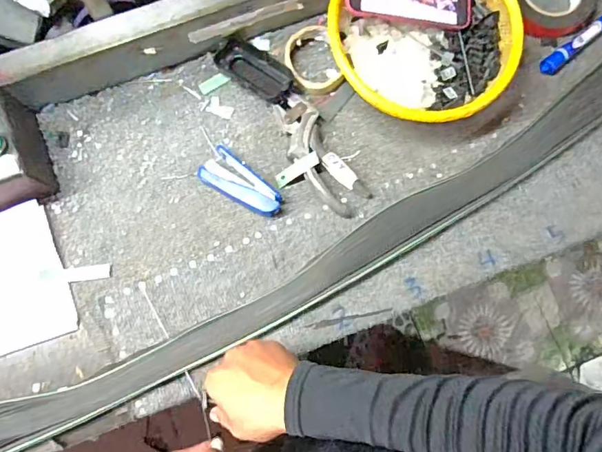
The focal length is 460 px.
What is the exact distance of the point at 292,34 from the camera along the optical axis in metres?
0.620

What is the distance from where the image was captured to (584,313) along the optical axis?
1.506 m

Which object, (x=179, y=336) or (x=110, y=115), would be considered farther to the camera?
(x=110, y=115)

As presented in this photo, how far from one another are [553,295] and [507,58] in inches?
46.48

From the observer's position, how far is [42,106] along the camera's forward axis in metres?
0.613

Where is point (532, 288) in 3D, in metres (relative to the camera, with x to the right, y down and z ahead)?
(0.752, 0.203, 1.499)

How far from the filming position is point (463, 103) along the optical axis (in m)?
0.576

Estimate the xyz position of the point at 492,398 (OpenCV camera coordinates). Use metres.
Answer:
(0.147, 0.133, 0.354)

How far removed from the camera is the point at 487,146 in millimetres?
610

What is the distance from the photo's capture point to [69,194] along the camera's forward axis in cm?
59.8

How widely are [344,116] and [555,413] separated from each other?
0.423m

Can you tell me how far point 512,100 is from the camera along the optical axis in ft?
2.049

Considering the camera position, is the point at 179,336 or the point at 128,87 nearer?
the point at 179,336

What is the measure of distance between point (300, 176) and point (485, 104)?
242mm

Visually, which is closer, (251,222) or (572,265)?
(251,222)

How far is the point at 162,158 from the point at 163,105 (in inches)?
2.86

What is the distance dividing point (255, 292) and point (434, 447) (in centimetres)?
28.5

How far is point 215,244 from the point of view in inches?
23.23

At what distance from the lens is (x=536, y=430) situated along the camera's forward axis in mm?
333

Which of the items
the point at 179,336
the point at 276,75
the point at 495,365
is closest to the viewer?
the point at 179,336

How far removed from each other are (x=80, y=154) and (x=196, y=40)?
0.701 ft

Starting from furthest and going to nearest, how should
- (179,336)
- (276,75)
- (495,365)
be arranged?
(495,365) → (276,75) → (179,336)

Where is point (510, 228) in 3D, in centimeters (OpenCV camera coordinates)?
(26.9, 0.3, 59.3)
